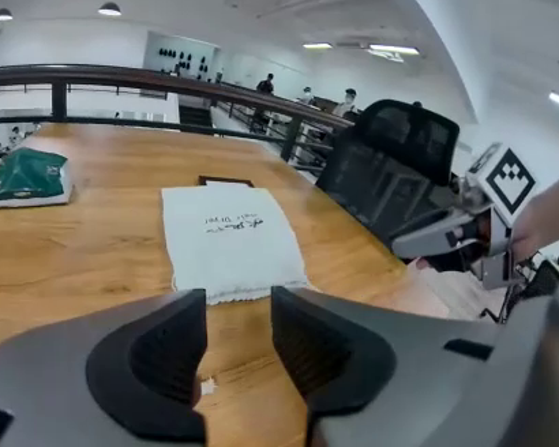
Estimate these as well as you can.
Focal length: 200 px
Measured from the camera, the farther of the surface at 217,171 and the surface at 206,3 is the surface at 206,3.
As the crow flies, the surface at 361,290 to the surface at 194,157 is 589 millimetres.
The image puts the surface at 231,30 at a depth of 4457 millimetres.
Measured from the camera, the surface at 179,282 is 242 millimetres away.
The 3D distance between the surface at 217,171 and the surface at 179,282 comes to 413 millimetres.
